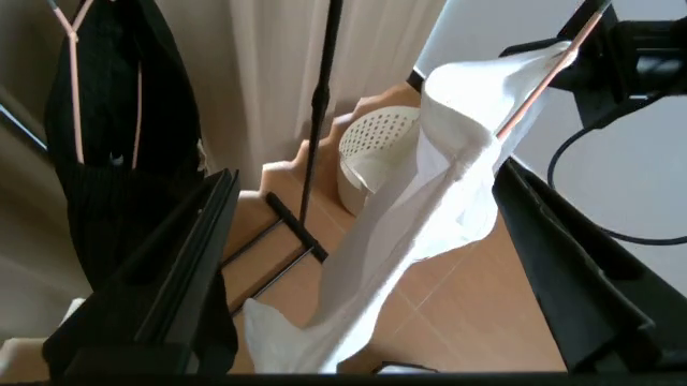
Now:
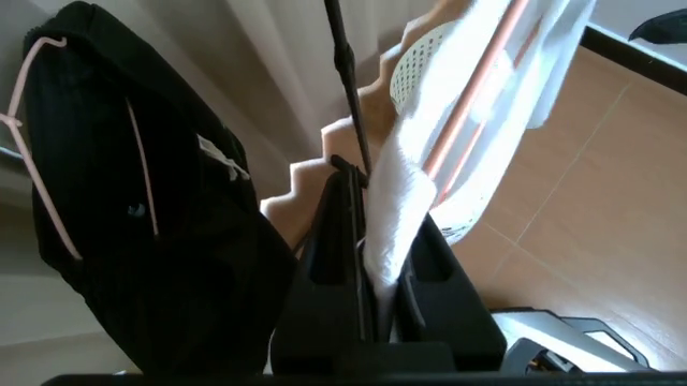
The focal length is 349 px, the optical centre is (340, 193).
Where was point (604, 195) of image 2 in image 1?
[491, 280]
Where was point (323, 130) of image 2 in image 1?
[265, 165]
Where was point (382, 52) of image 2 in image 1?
[336, 115]
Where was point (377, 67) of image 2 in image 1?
[331, 125]
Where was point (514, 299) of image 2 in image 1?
[407, 361]
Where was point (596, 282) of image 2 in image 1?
[476, 355]
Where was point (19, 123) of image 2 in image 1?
[77, 39]
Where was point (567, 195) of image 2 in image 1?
[463, 274]
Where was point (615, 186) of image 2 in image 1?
[500, 274]
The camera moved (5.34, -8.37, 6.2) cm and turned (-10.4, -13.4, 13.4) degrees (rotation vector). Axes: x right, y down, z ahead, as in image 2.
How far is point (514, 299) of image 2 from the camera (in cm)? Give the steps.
Same point in image 1: (407, 361)
Lens distortion: small
With the camera's turn undone = (407, 361) rotated by (10.4, 13.4, -13.4) degrees = (521, 270)
Parallax in y = 270 − 299 = -29 px
Pixels from centre = 270 − 193 = 77 px
Depth = (focal length × move down − pixels from centre × move ahead) / parallax = (349 × (-8.37) − 77 × 6.2) / (-29) = (-2921.13 − 477.4) / (-29) = -3398.53 / (-29) = 117.2 cm
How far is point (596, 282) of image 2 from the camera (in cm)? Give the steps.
Same point in image 1: (476, 355)
Lens distortion: small
With the camera's turn undone = (476, 355) rotated by (10.4, 13.4, -13.4) degrees = (600, 253)
Parallax in y = 253 − 282 = -29 px
Pixels from centre = 253 − 193 = 60 px
Depth = (focal length × move down − pixels from centre × move ahead) / parallax = (349 × (-8.37) − 60 × 6.2) / (-29) = (-2921.13 − 372) / (-29) = -3293.13 / (-29) = 113.6 cm
